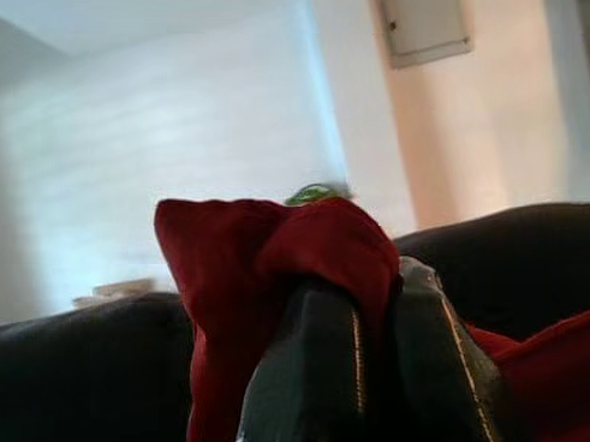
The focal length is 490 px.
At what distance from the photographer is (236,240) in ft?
0.314

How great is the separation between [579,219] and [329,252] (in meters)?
0.782

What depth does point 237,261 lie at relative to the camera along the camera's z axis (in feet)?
0.308

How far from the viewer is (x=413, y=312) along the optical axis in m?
0.066

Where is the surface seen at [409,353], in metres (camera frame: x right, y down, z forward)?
(0.015, 0.017, 0.061)

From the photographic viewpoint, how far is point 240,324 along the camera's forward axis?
3.70 inches

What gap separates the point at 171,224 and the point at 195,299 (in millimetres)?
17

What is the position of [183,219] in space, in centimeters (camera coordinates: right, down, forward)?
(-2.3, 0.0, 10.3)

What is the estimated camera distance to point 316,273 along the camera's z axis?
7.6cm

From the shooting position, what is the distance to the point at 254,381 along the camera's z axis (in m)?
0.063

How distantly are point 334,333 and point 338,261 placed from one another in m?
0.015

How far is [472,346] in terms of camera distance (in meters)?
0.063

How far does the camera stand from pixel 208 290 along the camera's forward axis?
95mm

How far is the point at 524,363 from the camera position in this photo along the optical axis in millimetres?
80

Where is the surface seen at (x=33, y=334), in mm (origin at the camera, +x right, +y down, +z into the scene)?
(-414, 181, 790)

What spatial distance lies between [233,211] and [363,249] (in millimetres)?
33
